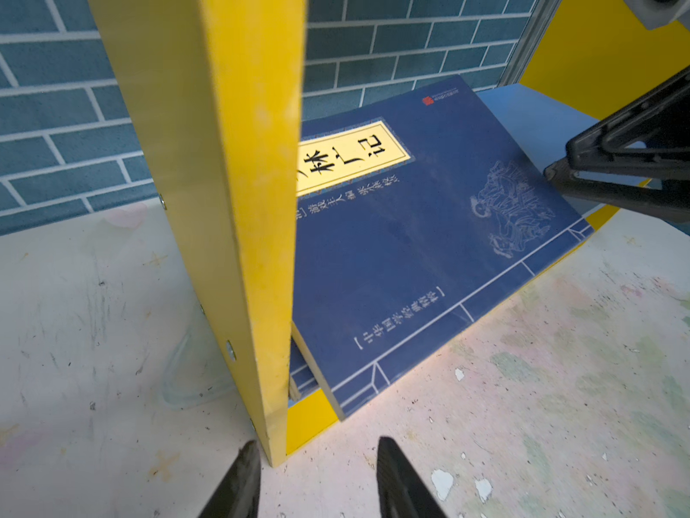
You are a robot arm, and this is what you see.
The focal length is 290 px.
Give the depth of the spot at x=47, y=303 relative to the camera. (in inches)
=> About 11.0 inches.
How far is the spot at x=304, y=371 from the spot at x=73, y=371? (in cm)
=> Approximately 27.9 centimeters.
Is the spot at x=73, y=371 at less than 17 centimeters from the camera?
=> no
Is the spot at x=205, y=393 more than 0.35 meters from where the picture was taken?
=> no
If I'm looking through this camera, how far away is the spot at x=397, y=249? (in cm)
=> I'd say 13.5 centimeters.
